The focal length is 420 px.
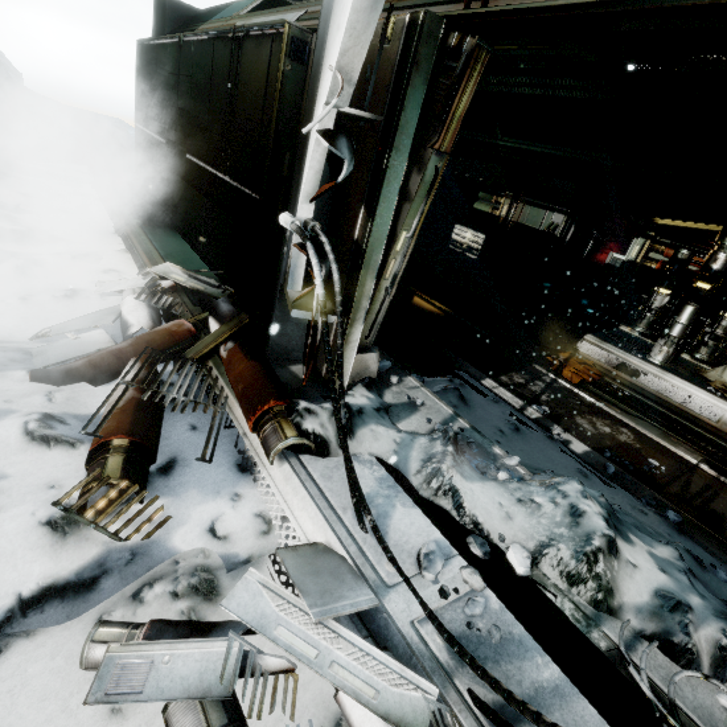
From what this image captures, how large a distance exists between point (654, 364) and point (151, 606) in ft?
27.2

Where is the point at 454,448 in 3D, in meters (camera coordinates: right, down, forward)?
(0.65, 0.61, 2.99)

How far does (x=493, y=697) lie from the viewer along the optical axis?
175 cm

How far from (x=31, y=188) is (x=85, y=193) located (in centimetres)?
88

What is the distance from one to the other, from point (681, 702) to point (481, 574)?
1026 mm

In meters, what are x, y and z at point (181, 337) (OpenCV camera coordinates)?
(-1.66, -0.23, 3.94)

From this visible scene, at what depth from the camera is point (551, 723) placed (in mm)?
1471

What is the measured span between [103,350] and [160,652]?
257 centimetres

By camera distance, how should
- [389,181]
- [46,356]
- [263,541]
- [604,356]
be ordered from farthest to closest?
[604,356] > [46,356] > [389,181] > [263,541]

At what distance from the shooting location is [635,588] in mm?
2356

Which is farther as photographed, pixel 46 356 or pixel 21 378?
pixel 46 356

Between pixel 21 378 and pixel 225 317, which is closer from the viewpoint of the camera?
pixel 21 378

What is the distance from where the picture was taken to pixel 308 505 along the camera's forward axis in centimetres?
251

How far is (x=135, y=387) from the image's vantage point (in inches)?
119

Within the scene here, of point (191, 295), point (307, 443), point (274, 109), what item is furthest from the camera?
point (191, 295)

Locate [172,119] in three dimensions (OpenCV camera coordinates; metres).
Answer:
(-3.00, -3.84, 6.86)

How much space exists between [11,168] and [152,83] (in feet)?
11.0

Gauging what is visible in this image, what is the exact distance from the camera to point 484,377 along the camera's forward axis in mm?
5927

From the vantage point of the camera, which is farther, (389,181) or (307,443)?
(389,181)

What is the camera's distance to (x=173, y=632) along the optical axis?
1.75 metres

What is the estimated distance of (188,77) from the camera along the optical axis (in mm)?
6059

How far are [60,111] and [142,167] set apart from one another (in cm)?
773

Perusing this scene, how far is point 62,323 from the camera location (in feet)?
13.6
